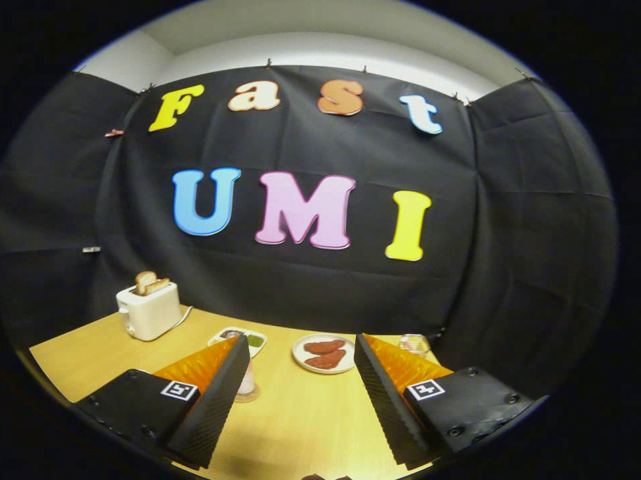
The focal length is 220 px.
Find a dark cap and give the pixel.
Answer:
(232, 333)

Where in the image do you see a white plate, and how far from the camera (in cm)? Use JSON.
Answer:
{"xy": [300, 357], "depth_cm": 52.6}

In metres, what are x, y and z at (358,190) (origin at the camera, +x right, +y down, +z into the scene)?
(0.144, -0.213, 0.789)

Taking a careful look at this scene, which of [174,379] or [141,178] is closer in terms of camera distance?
[174,379]

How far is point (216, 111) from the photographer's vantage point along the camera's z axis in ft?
2.434

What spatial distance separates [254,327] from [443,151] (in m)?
1.120

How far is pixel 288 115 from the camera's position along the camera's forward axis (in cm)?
75.7

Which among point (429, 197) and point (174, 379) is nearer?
point (174, 379)

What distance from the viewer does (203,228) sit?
0.787 metres

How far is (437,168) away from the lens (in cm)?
79.0

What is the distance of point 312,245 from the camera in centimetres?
79.9

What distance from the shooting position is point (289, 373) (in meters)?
0.457

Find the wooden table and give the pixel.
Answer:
(300, 420)

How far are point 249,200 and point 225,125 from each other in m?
0.418

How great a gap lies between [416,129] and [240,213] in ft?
2.782

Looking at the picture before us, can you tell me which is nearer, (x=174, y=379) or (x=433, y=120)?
(x=174, y=379)

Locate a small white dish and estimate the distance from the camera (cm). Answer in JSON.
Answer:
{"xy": [257, 341], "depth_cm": 58.5}

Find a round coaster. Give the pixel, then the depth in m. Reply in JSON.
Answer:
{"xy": [248, 397], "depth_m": 0.333}

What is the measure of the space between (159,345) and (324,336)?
0.531 meters

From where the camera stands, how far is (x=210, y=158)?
2.509 feet

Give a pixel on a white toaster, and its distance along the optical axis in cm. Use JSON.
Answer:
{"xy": [148, 312], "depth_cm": 45.4}

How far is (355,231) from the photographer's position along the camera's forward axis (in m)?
0.799

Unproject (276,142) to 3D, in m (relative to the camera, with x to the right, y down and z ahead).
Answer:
(-0.164, -0.442, 0.767)
